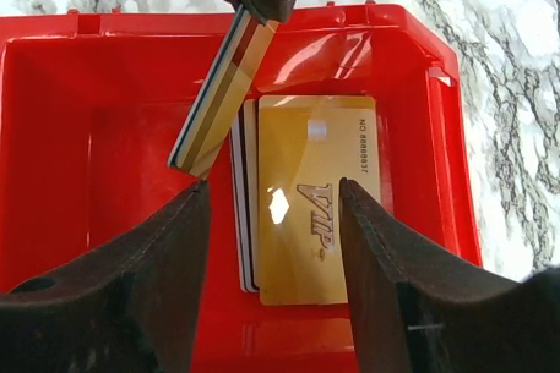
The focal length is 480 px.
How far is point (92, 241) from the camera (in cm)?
21.2
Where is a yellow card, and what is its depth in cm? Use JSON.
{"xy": [316, 138], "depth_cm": 21.7}
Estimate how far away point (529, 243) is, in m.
0.232
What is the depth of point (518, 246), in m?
0.232
